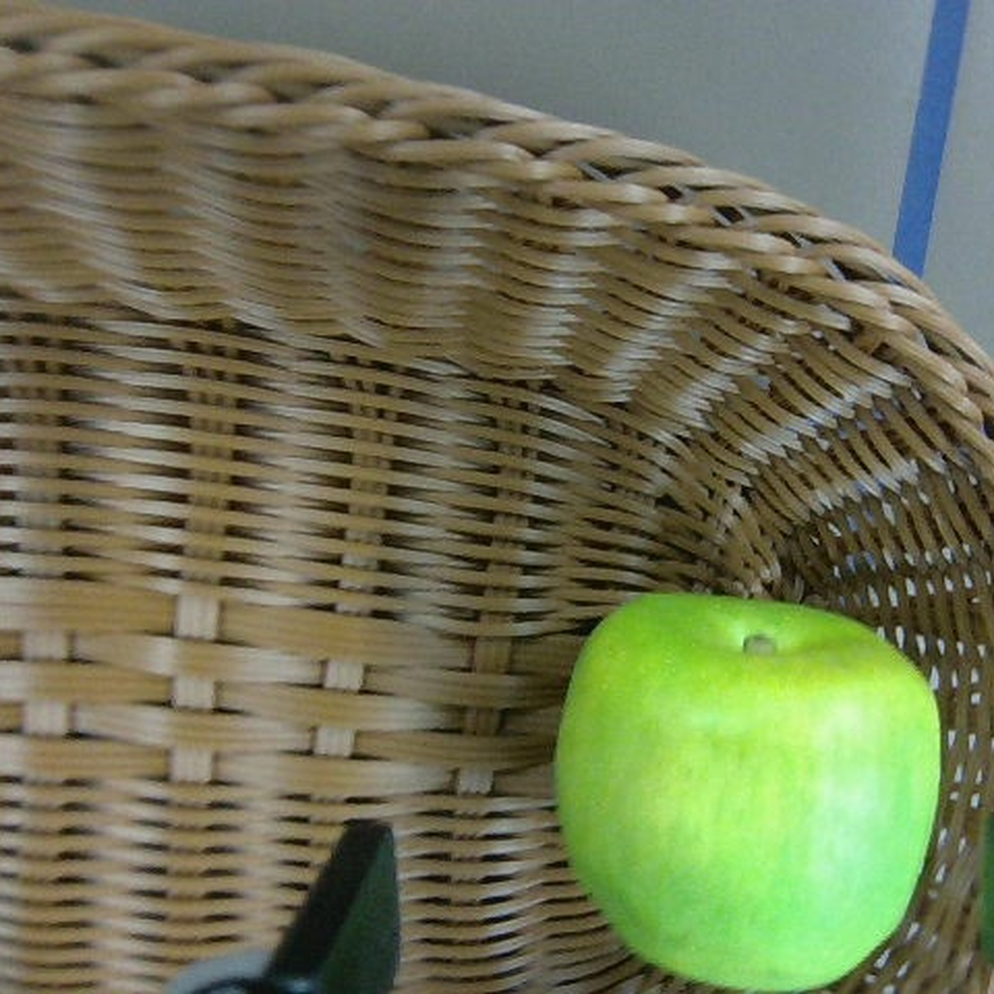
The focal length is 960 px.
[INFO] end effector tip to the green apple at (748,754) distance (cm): 2.9
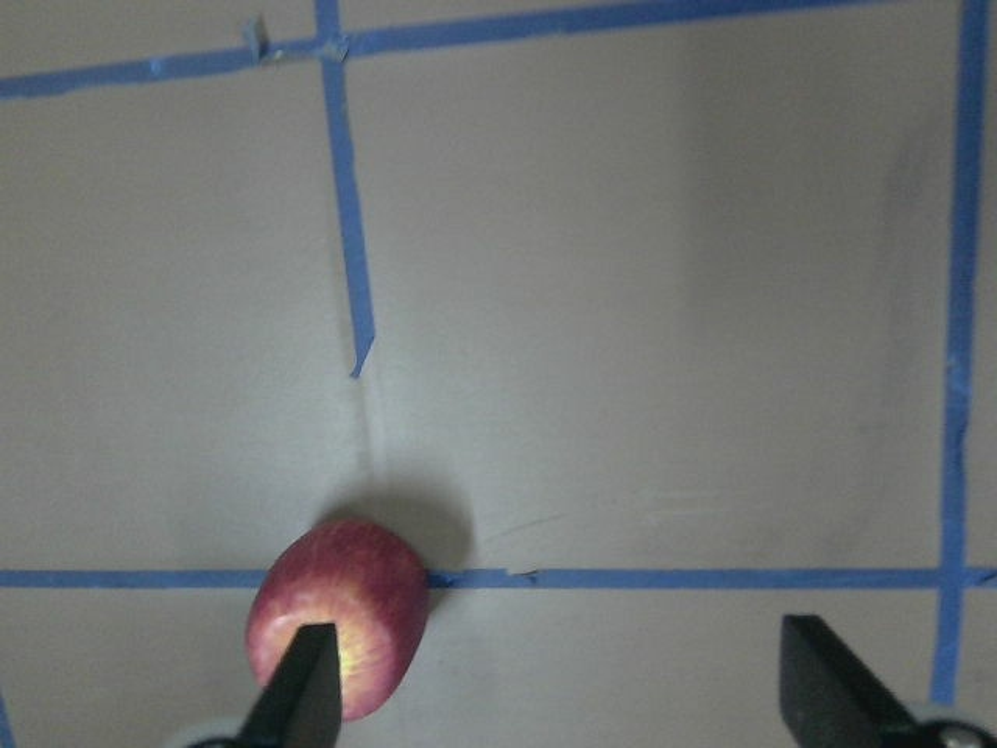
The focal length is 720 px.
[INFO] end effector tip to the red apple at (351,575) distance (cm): 15.5
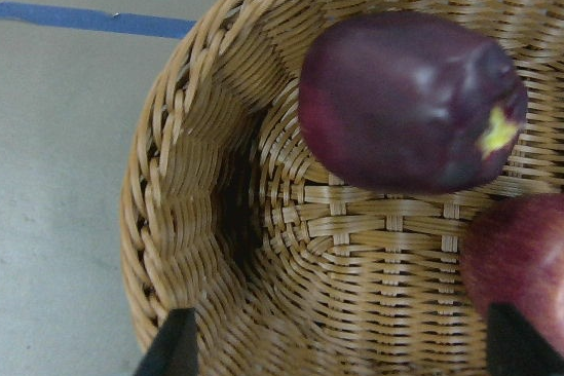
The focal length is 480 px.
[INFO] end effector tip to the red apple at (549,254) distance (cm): 9.6
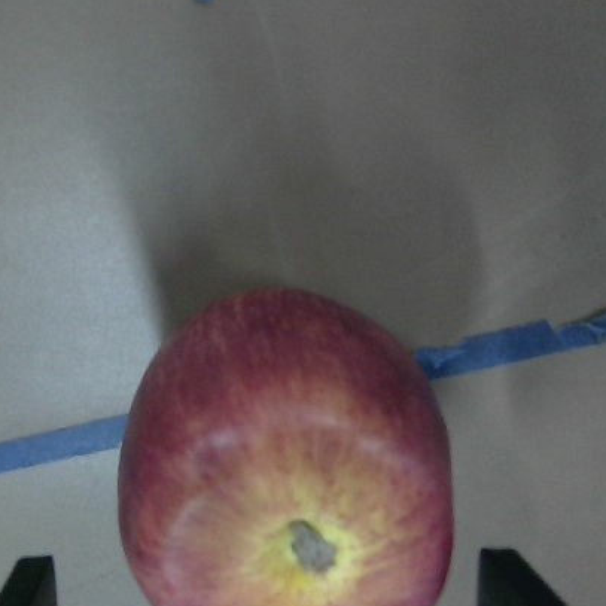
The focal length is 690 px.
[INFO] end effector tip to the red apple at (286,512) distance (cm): 4.1
